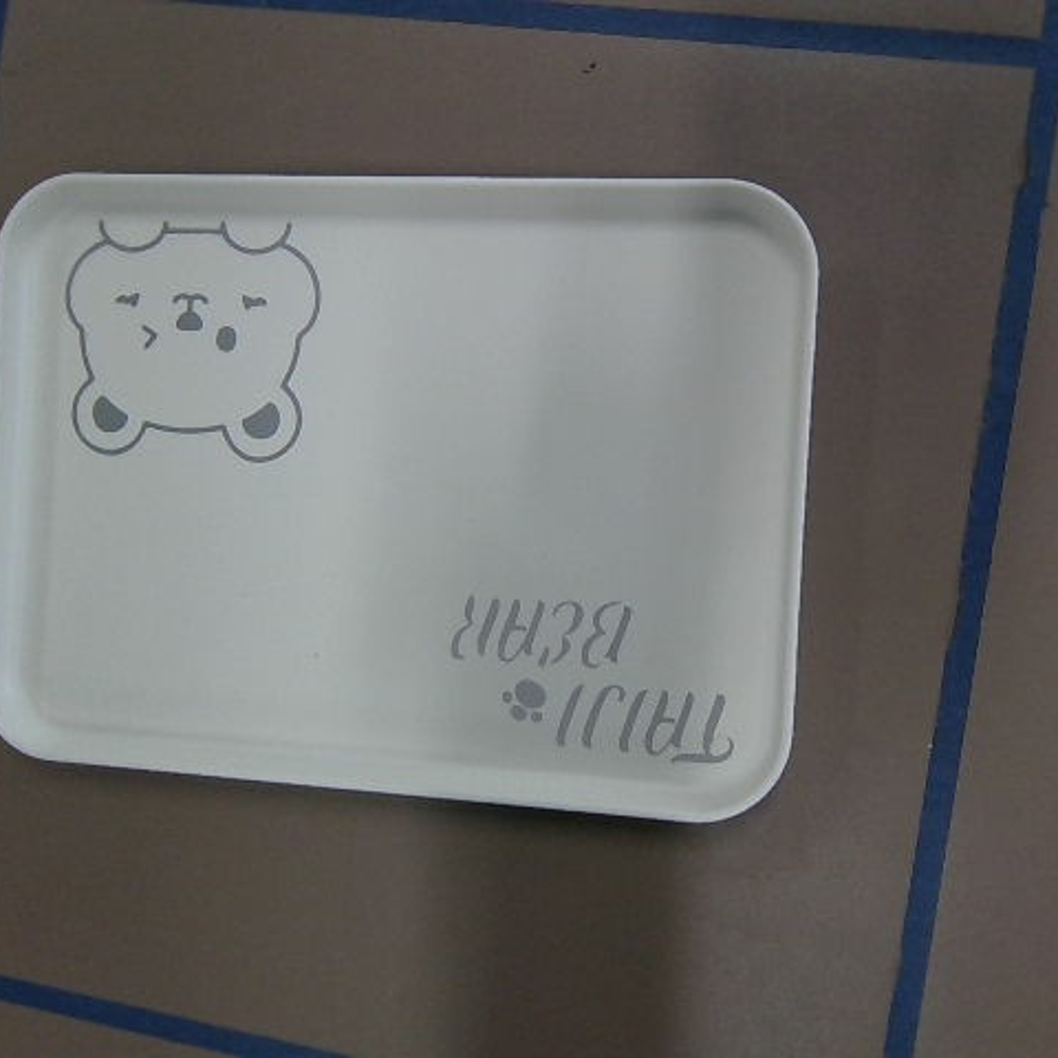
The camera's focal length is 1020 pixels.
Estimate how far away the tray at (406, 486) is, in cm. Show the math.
Physical span ≈ 22.4 cm
Edge pixels: (379, 792), (411, 180)
Span in pixels = √((411 − 379)² + (792 − 180)²) = 613 px
Distance from the camera = focal length × physical span / span in pixels = 1020 × 22.4 / 613 = 37.3 cm
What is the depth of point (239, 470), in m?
0.385
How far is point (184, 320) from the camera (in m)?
0.388
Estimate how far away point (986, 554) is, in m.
0.350
